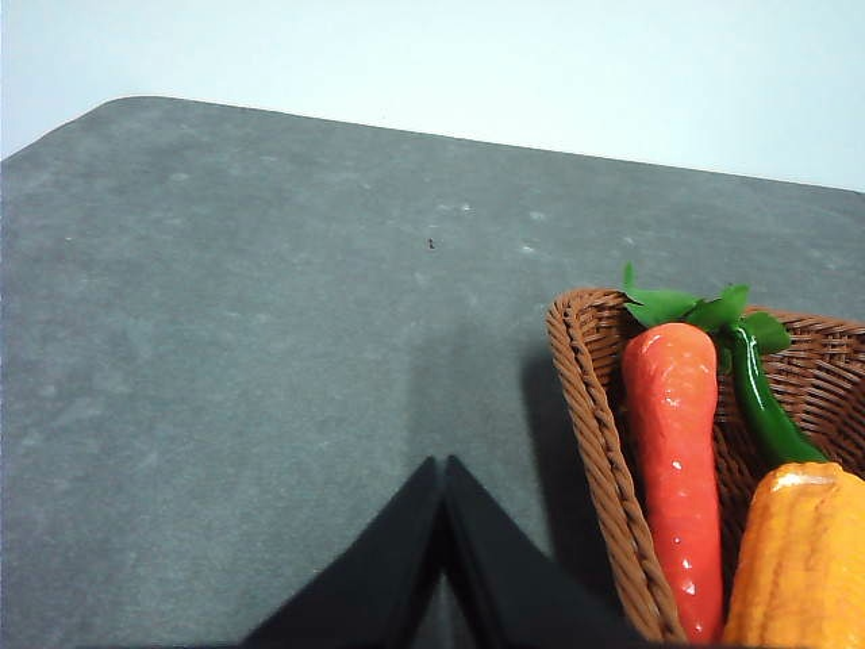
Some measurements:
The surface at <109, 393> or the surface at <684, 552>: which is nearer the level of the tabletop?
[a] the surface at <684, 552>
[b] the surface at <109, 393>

b

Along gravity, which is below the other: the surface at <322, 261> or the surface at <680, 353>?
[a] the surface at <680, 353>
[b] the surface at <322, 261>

b

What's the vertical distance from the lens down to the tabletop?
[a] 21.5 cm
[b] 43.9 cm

a

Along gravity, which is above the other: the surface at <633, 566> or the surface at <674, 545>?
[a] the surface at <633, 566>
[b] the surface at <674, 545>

a

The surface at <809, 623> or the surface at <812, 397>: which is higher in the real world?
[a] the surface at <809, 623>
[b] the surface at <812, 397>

a

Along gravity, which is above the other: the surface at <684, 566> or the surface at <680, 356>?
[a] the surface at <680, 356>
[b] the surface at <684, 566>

a

